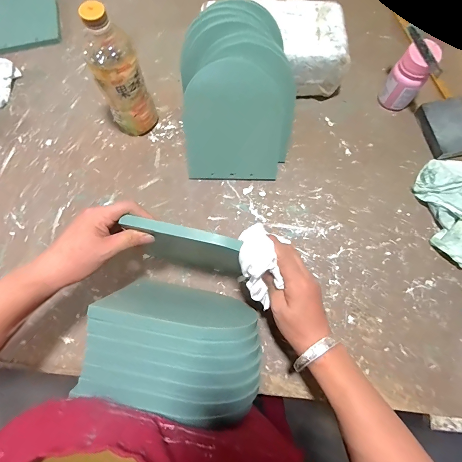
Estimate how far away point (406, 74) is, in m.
0.467
